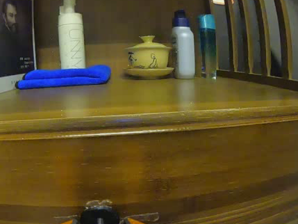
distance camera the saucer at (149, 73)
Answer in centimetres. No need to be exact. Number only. 36
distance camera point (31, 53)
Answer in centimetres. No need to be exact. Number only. 37
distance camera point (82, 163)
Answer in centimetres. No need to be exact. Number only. 13
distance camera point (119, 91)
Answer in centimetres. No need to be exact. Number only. 24
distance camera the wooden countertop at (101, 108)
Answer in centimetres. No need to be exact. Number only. 16
